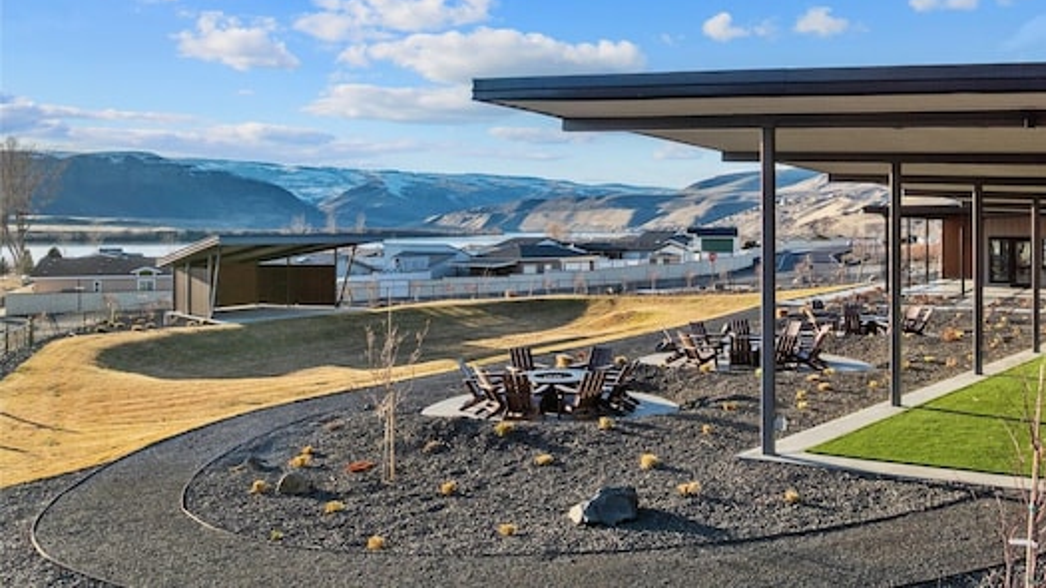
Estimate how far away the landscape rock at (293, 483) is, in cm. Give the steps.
Opposite edges: (276, 483), (315, 482)
Actual size ≈ 34.0 cm
Size in the image = √((315 - 276)² + (483 - 482)²) = 39 px
Focal length ≈ 920 px
Distance from the camera = focal length × actual size / size in the image = 920 × 34.0 / 39 = 802.1 cm
